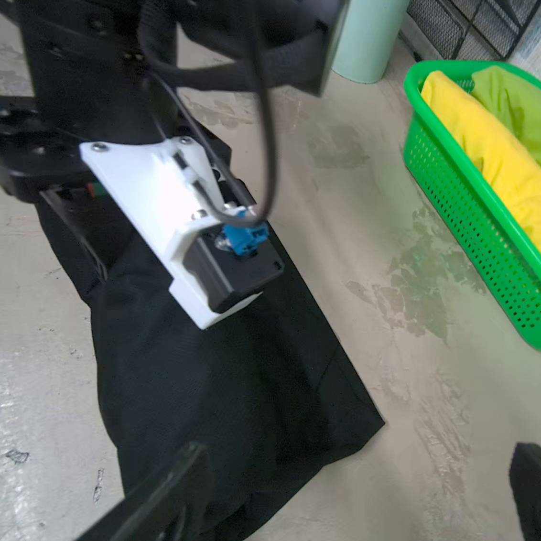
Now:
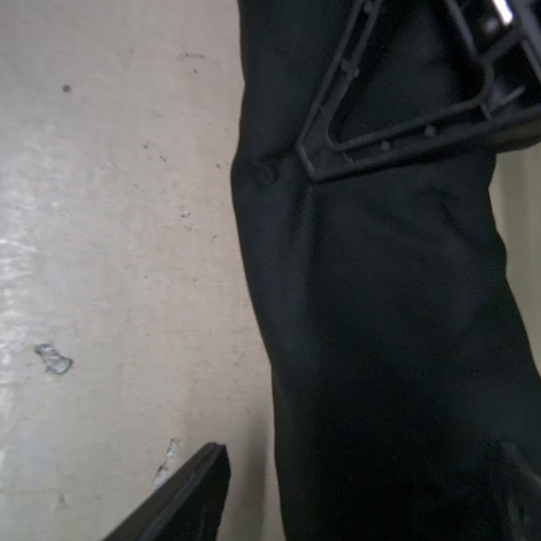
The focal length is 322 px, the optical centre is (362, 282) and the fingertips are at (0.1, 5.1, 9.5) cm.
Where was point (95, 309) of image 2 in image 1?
[34, 422]
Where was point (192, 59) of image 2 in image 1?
[54, 273]
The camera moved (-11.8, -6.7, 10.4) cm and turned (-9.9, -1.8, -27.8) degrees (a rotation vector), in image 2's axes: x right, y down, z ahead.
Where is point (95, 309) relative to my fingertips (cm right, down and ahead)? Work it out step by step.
In image 1: (34, 422)
Lens distortion: small, but non-square pixels can throw off triangulation
Estimated depth ≈ 11.4 cm
Right of the camera = (x − centre x) × depth ÷ focal length = (95 − 362) × 11.4 ÷ 322 = -9.5 cm
Down from the camera = (y − centre y) × depth ÷ focal length = (309 − 282) × 11.4 ÷ 322 = 1.0 cm
From the fingertips = (right, down, depth) − fingertips = (-9.5, 1.0, 11.4) − (0.1, 5.1, 9.5) = (-9.6, -4.1, 1.9) cm
Is that point where the fingertips would close? no
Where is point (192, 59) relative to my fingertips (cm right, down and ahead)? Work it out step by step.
In image 1: (54, 273)
Lens distortion: small
With the camera's turn undone = (54, 273) rotated by (9.9, 1.8, 27.8) degrees = (109, 73)
Parallax in x = 109 − 192 = -83 px
Pixels from centre = 109 − 362 = -253 px
Depth = (focal length × move right − pixels from centre × move ahead) ÷ parallax = (322 × (-11.8) − (-253) × 10.4) ÷ (-83) = (-3799.6 − (-2631.2)) ÷ (-83) = -1168.4 ÷ (-83) = 14.1 cm
Right of the camera ≈ -7.5 cm
Down from the camera ≈ -9.1 cm
From the fingertips = (right, down, depth) − fingertips = (-7.5, -9.1, 14.1) − (0.1, 5.1, 9.5) = (-7.6, -14.2, 4.6) cm
Is that point where the fingertips would close? no
